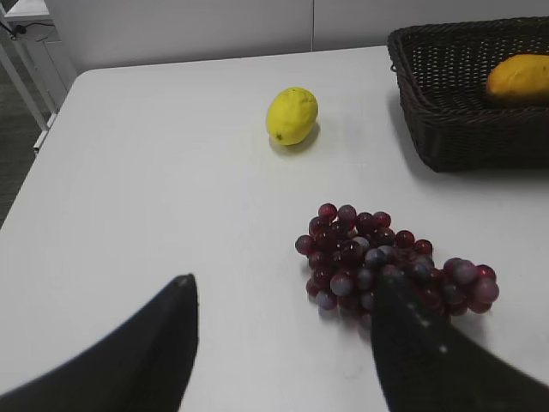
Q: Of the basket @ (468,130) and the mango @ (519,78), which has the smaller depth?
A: basket
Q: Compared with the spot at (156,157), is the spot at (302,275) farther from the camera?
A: Nope.
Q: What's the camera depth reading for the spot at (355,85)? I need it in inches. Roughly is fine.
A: 24
